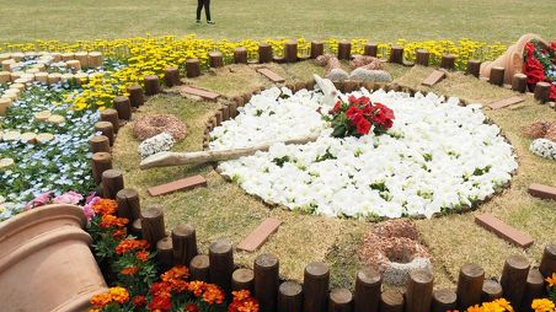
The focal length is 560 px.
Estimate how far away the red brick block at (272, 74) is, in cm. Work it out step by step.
Opposite edges: (258, 66), (282, 83)
Real span ~ 35.3 cm
Span in pixels = sqrt((282 - 258)**2 + (83 - 66)**2) = 29 px
Depth = focal length * real span / span in pixels = 560 * 35.3 / 29 = 681.7 cm
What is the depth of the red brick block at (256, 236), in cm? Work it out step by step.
Opposite edges: (243, 251), (277, 217)
Real span ~ 31.0 cm
Span in pixels = sqrt((277 - 243)**2 + (251 - 217)**2) = 48 px
Depth = focal length * real span / span in pixels = 560 * 31.0 / 48 = 361.7 cm
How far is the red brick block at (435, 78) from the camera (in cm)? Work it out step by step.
Opposite edges: (424, 86), (444, 70)
Real span ~ 31.4 cm
Span in pixels = sqrt((444 - 424)**2 + (86 - 70)**2) = 26 px
Depth = focal length * real span / span in pixels = 560 * 31.4 / 26 = 676.3 cm
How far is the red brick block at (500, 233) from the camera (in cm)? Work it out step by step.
Opposite edges: (475, 215), (531, 246)
Real span ~ 42.8 cm
Span in pixels = sqrt((531 - 475)**2 + (246 - 215)**2) = 64 px
Depth = focal length * real span / span in pixels = 560 * 42.8 / 64 = 374.5 cm
